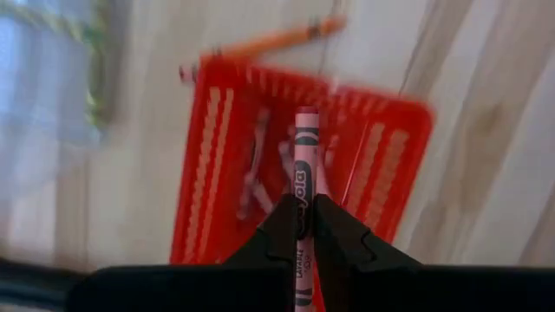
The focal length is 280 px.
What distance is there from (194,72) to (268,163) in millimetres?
76

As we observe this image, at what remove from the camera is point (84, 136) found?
0.624 ft

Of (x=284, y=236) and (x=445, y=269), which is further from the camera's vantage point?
(x=284, y=236)

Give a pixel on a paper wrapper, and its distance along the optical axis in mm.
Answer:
(301,186), 96 mm

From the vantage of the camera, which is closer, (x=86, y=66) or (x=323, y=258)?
(x=323, y=258)

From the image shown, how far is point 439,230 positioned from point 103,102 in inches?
9.99

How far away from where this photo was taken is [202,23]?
0.17m

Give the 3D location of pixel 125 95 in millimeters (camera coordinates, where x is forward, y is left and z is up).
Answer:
(184, 102, 41)

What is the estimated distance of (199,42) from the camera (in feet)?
0.58

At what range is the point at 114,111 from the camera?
0.19 metres

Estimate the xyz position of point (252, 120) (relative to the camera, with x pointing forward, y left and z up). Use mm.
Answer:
(184, 18, 25)

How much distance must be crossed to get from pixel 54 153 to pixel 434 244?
28.3cm

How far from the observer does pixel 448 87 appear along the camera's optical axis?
7.23 inches

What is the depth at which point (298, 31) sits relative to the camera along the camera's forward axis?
175 millimetres

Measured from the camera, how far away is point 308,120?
0.311ft

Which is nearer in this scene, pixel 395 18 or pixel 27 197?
pixel 395 18

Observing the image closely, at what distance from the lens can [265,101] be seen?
18.2 centimetres

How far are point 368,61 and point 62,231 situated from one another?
9.85 inches
